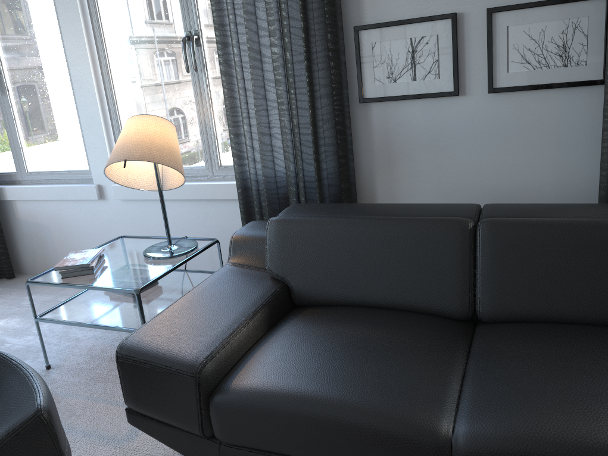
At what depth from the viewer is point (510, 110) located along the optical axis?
211cm

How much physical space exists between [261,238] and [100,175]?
57.9 inches

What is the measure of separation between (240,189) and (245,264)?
648mm

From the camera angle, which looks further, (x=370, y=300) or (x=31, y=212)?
(x=31, y=212)

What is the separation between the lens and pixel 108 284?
206cm

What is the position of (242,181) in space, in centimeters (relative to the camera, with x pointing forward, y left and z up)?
(256, 30, 23)

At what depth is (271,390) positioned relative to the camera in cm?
136

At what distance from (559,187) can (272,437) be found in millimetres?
1528

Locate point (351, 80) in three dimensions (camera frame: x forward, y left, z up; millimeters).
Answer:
(2319, -212, 657)

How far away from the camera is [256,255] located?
6.65ft

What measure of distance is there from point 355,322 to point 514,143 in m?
1.07

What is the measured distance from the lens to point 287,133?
94.2 inches

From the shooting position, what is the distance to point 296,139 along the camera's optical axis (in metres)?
2.35

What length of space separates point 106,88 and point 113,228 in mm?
812

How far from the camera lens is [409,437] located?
1.21 metres

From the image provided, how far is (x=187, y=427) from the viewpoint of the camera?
1.48m

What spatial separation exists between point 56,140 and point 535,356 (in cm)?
288

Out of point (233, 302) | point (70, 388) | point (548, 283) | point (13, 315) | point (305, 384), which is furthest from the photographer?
point (13, 315)

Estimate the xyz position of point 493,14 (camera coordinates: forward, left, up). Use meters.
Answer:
(2.01, -0.73, 0.83)

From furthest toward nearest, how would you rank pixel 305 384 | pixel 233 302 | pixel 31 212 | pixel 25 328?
pixel 31 212
pixel 25 328
pixel 233 302
pixel 305 384

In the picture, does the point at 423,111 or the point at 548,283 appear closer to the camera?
the point at 548,283

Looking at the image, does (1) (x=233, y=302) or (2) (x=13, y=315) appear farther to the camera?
(2) (x=13, y=315)

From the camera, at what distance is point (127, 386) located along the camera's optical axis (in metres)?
1.52
